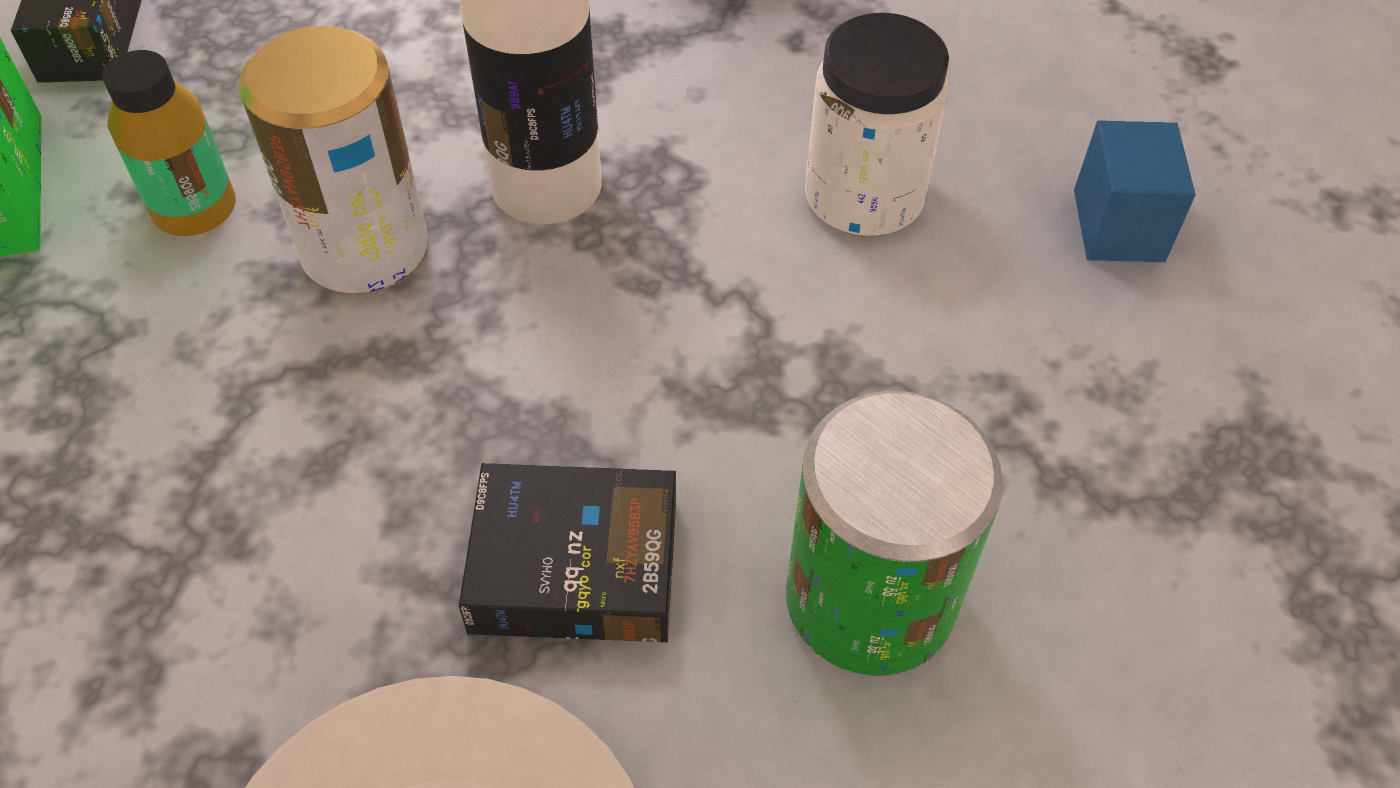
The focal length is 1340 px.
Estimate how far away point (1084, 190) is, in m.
0.703
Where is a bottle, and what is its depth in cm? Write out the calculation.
Location: (166, 145)
Edges: (125, 53), (206, 230)
Apparent size = √((206 - 125)² + (230 - 53)²) = 195 px
True size ≈ 9.8 cm
Distance from the camera = focal length × true size / apparent size = 1340 × 9.8 / 195 = 67.3 cm
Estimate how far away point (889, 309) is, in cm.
67.6
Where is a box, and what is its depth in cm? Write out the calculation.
Location: (570, 553)
Edges: (468, 548), (672, 556)
Apparent size = √((672 - 468)² + (556 - 548)²) = 204 px
True size ≈ 8.6 cm
Distance from the camera = focal length × true size / apparent size = 1340 × 8.6 / 204 = 56.5 cm
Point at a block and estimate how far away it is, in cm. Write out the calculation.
Location: (1133, 191)
Edges: (1135, 121), (1135, 260)
Apparent size = 260 - 121 = 139 px
True size ≈ 7.0 cm
Distance from the camera = focal length × true size / apparent size = 1340 × 7.0 / 139 = 67.5 cm
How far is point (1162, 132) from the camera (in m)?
0.676
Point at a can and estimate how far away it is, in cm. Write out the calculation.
Location: (889, 530)
Edges: (795, 521), (983, 546)
Apparent size = √((983 - 795)² + (546 - 521)²) = 190 px
True size ≈ 7.1 cm
Distance from the camera = focal length × true size / apparent size = 1340 × 7.1 / 190 = 50.1 cm
